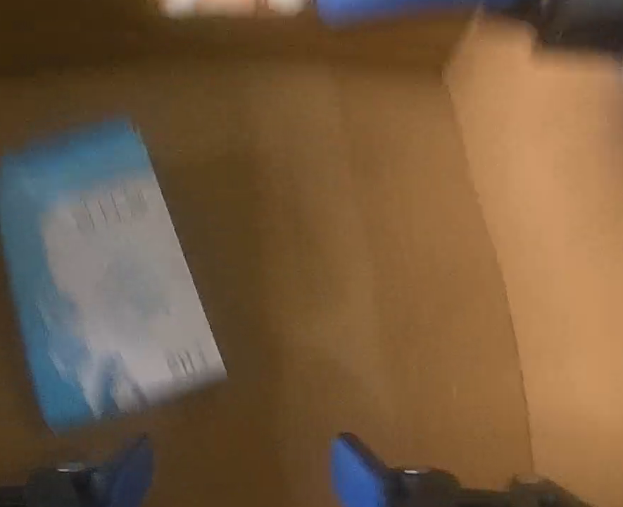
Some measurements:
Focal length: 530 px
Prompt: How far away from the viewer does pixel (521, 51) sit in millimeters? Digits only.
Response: 242

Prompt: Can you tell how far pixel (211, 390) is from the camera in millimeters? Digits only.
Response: 218

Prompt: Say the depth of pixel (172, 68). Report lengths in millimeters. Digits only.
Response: 286

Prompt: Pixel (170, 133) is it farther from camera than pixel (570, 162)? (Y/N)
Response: Y

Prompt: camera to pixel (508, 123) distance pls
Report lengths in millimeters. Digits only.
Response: 260

